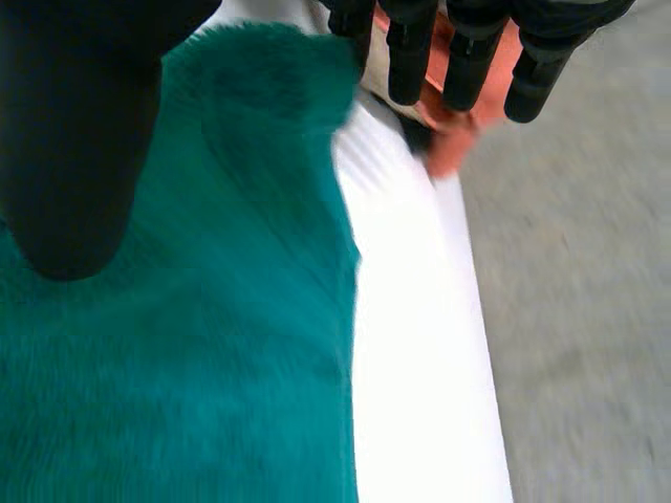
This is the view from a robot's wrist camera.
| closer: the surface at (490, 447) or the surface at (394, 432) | The surface at (394, 432). |
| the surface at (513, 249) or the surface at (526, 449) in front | The surface at (526, 449). |
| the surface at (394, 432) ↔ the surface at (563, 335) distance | 39.3 centimeters. |
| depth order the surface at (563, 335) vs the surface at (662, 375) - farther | The surface at (563, 335). |
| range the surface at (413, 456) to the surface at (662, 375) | 38.6 centimeters. |
